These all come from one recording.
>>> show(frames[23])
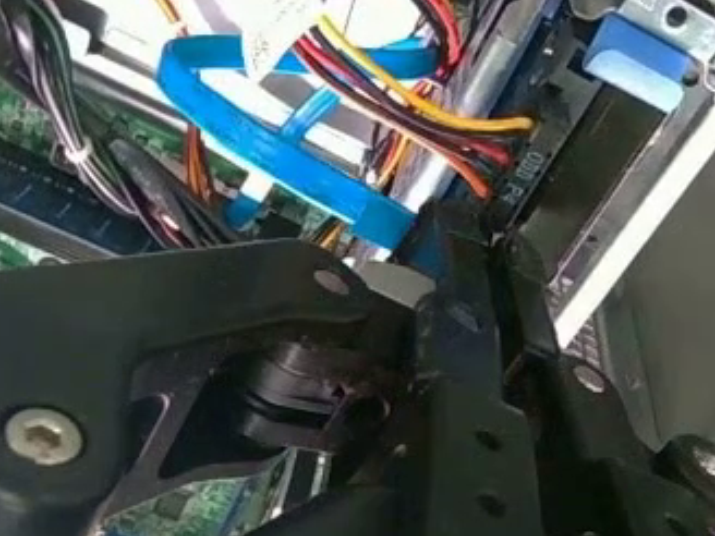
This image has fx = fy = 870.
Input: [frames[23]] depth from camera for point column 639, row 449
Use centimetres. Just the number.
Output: 11.4
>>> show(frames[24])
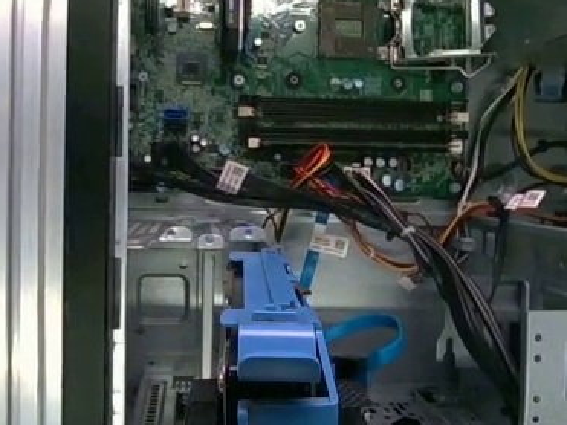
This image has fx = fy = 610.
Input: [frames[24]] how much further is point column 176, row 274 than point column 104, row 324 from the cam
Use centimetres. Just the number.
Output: 17.2
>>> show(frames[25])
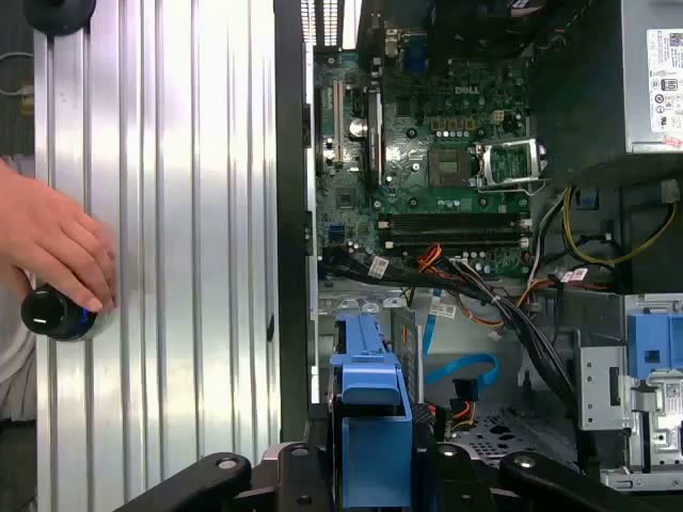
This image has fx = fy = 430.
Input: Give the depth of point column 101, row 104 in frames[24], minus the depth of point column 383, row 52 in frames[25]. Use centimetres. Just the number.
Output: -18.1
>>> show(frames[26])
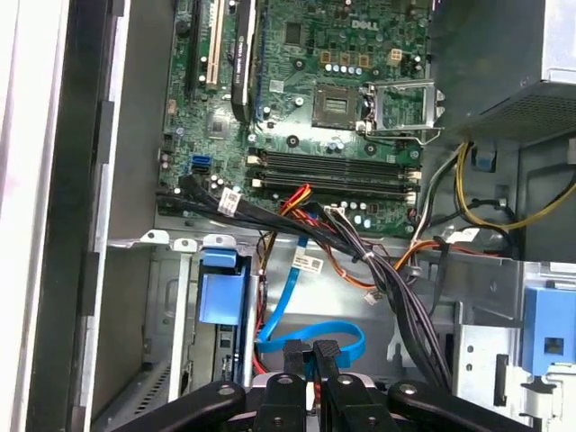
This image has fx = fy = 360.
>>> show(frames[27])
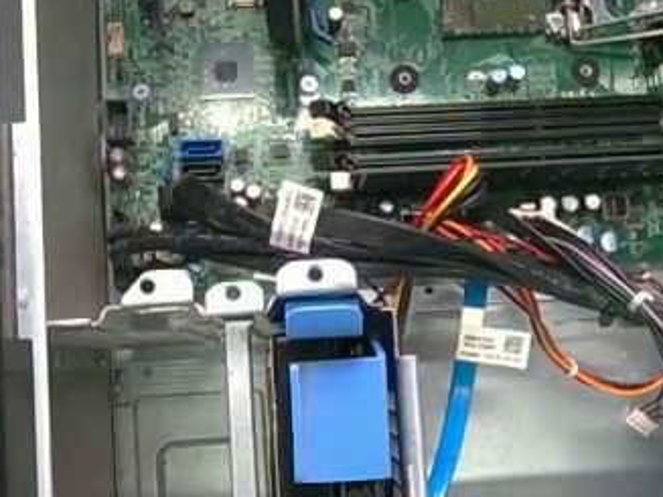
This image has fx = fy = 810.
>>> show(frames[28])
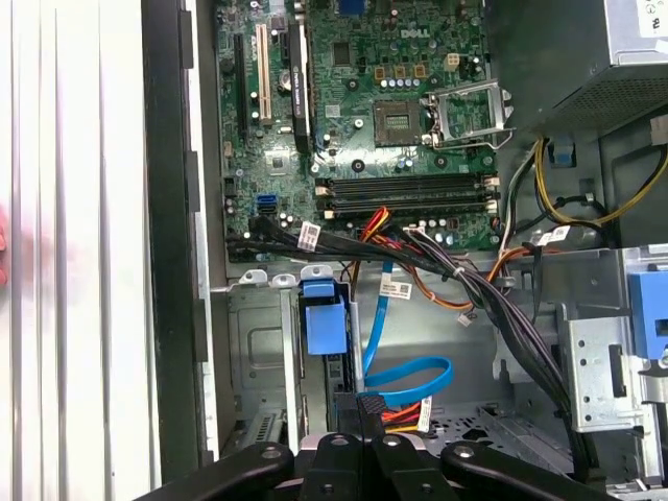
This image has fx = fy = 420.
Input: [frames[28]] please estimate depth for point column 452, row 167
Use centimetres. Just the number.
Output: 37.4
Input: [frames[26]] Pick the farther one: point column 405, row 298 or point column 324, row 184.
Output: point column 324, row 184
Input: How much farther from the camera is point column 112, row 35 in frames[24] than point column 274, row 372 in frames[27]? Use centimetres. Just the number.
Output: 8.1
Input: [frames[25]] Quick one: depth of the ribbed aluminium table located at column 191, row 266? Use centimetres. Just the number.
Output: 46.5
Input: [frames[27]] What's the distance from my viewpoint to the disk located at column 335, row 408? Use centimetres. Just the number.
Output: 17.2
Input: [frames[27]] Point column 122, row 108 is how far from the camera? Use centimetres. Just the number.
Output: 31.9
